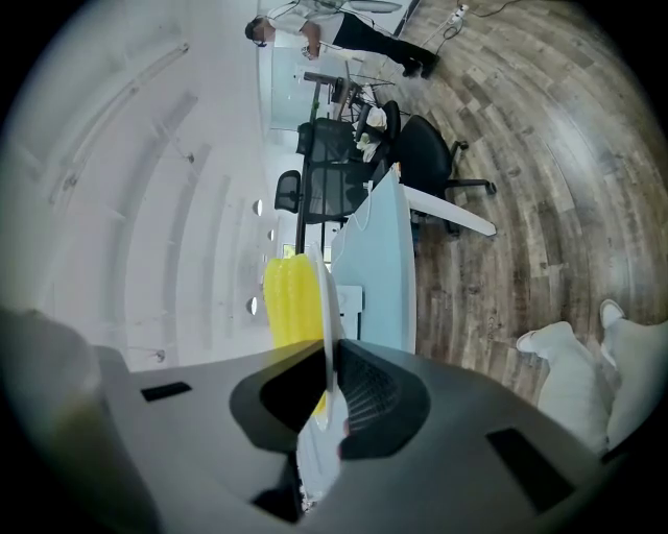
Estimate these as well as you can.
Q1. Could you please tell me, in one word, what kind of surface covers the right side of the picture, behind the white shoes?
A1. Floor

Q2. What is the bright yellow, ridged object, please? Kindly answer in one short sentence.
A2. It looks like an ear of corn, possibly a toy one.

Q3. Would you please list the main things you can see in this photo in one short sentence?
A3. I can see a gripper, a yellow ridged object, a white plate-like object, a table, black office chairs, a wood-look floor, a standing person, and someone's legs in white shoes.

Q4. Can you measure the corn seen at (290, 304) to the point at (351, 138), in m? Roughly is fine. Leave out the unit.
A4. 1.60

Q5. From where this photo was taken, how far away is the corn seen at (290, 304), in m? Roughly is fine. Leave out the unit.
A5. 0.11

